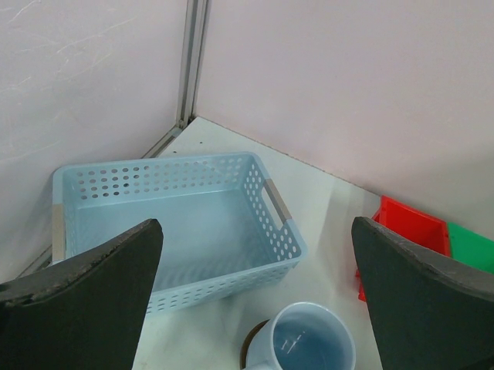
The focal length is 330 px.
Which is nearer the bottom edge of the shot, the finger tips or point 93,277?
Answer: Point 93,277.
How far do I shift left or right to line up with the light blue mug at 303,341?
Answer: Right 5.6 cm.
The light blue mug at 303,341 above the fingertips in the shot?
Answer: No.
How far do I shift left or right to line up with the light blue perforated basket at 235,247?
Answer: Left 3.5 cm.
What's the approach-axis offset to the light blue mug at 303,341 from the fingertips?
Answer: About 3.3 cm.
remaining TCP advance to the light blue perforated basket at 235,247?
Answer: About 18.4 cm.
